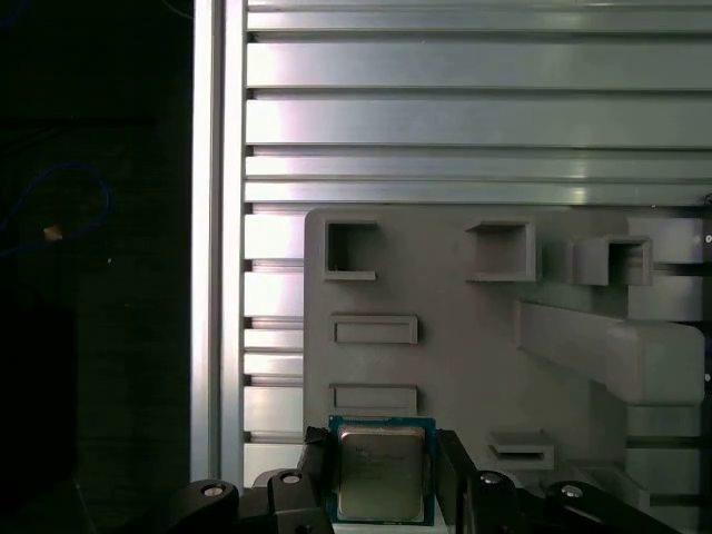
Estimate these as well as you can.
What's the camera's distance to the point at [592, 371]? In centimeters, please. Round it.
Its depth is about 20cm.
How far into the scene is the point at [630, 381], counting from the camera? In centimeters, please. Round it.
Close to 16cm.
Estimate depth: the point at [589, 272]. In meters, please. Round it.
It's 0.27m away.
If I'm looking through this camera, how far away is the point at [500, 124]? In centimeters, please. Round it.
Estimated at 30cm.
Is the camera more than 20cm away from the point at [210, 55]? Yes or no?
yes
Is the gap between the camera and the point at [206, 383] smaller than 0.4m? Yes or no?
yes
